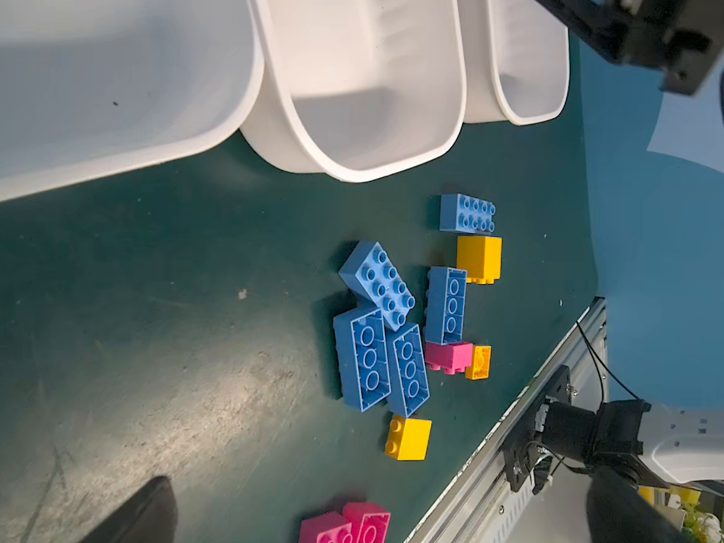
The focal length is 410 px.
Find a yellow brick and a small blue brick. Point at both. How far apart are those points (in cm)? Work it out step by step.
Yellow brick: pixel (406, 447), depth ≈ 34.2 cm
Small blue brick: pixel (361, 348), depth ≈ 29.3 cm
Gap across the image ≈ 9.5 cm
Depth gap = 34.2 - 29.3 = 4.9 cm
Distance = √(gap across the image² + depth gap²) = √(9.5² + 4.9²) = 10.7 cm
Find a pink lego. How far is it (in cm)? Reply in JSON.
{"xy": [324, 534], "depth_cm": 27.6}
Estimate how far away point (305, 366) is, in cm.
28.1
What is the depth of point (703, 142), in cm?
58.9
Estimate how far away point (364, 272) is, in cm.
28.9
